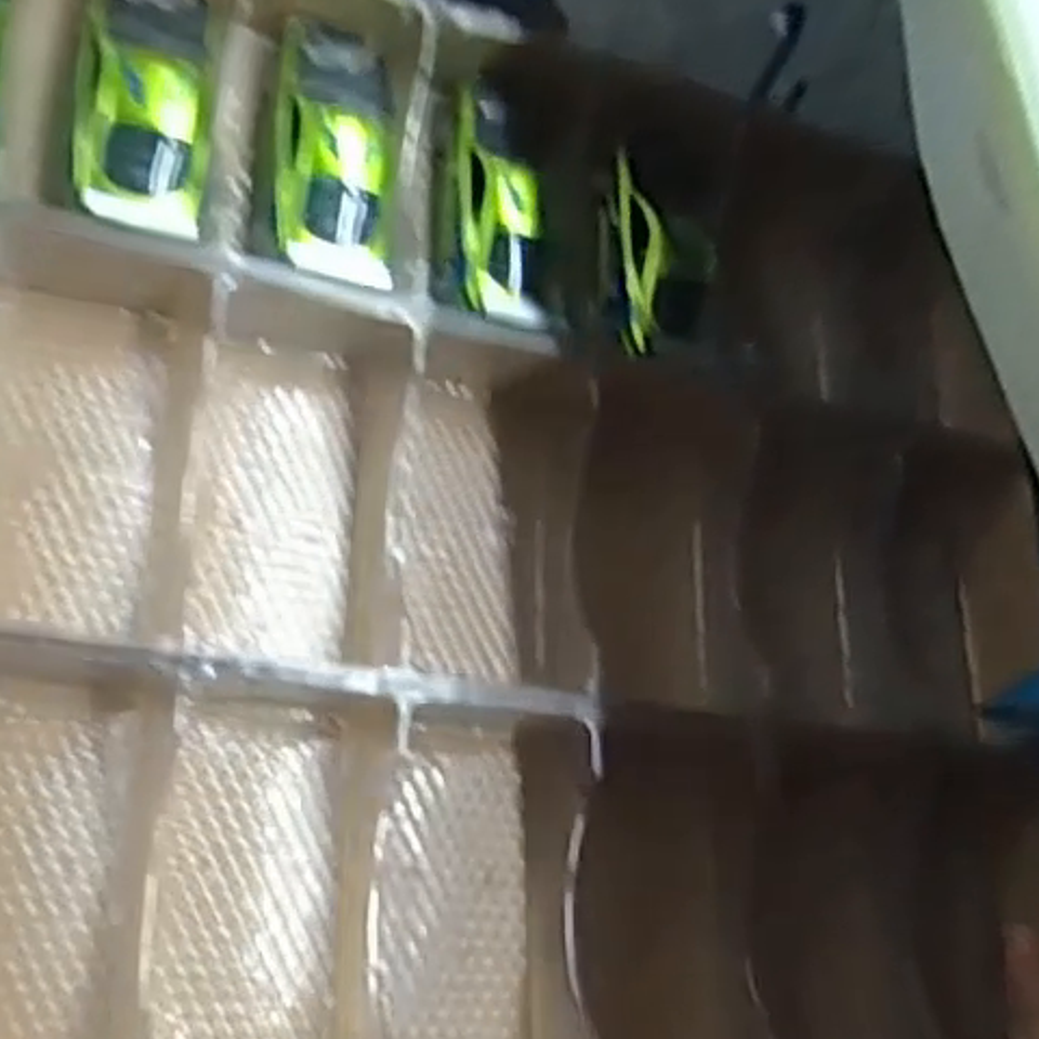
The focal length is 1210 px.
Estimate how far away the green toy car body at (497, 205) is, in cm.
53.3
